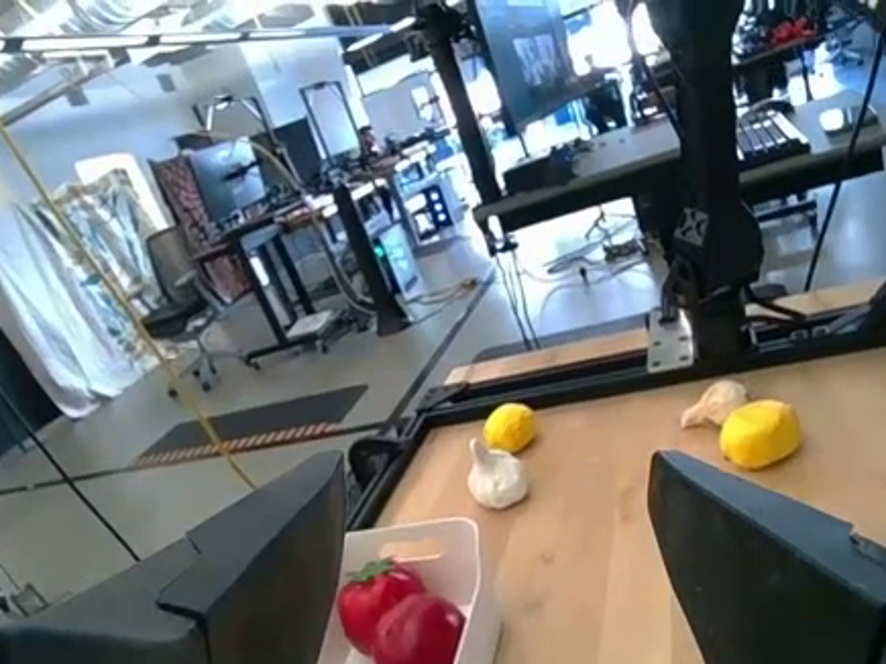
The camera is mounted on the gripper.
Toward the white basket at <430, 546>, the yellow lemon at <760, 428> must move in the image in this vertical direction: down.
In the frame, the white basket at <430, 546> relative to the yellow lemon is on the left.
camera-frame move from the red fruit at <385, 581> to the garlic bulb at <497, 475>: 9.4cm to the right, 5.7cm up and 13.9cm forward
